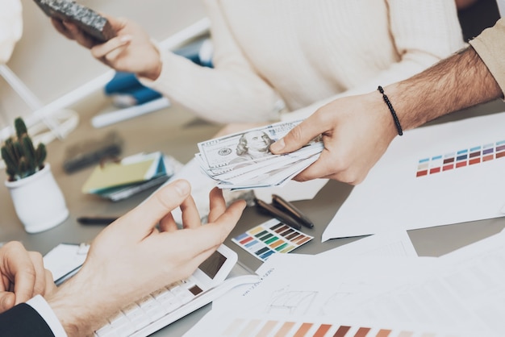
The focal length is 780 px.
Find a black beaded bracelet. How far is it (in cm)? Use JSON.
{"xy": [392, 110], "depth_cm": 99.9}
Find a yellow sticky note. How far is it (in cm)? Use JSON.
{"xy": [118, 175], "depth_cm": 127.7}
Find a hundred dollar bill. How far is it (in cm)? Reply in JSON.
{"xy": [243, 145], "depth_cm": 98.9}
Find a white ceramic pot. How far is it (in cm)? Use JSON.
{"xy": [38, 201], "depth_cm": 120.2}
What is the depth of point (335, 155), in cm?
95.5
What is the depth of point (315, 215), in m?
1.00
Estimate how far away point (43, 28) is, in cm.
170.2
